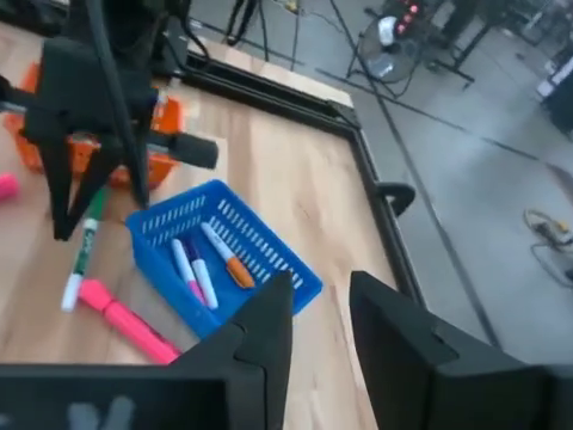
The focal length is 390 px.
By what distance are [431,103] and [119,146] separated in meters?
3.936

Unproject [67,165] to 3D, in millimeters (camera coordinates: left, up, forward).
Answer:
(149, 34, 260)

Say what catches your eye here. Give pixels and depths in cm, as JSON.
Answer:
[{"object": "green marker", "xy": [86, 253], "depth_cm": 33.2}, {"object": "blue tray", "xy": [170, 215], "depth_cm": 35.2}]

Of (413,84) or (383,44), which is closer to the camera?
(383,44)

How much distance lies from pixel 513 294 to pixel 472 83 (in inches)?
133.02

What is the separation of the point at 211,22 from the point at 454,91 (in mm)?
2861

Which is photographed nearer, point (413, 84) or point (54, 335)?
point (54, 335)

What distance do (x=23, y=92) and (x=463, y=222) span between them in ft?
8.760

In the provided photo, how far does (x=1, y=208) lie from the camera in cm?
33.3

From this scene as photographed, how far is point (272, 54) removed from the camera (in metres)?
2.945

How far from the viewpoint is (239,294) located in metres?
0.382

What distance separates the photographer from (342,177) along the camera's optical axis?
60.8 cm

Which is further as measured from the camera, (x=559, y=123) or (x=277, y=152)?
(x=559, y=123)

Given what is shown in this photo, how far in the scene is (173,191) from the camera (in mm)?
435

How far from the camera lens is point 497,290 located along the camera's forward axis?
87.32 inches

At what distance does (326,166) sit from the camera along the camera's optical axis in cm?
60.7

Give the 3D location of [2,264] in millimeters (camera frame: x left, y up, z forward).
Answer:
(227, -40, 304)

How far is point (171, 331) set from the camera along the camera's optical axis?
0.330 m
